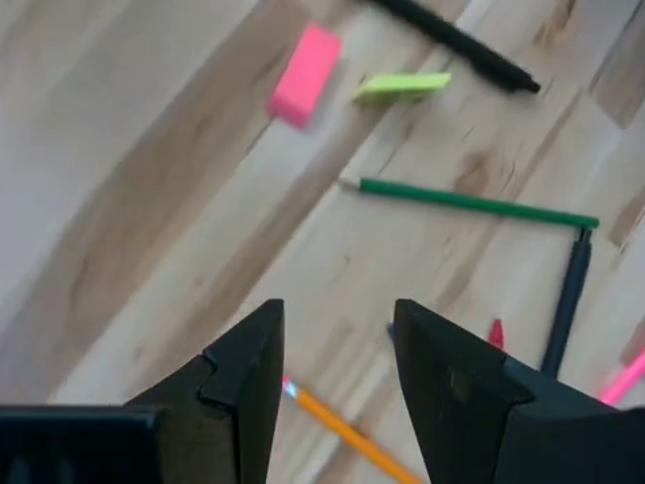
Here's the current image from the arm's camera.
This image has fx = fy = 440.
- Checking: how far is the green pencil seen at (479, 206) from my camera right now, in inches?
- 10.2 in
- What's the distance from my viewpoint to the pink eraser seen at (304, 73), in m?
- 0.225 m
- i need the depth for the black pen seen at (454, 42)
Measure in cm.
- 25.0 cm
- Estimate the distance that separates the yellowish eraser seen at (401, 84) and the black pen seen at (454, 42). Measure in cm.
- 5.3 cm
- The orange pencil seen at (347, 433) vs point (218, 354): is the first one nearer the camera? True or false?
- false
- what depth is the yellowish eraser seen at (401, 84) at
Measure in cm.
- 22.6 cm
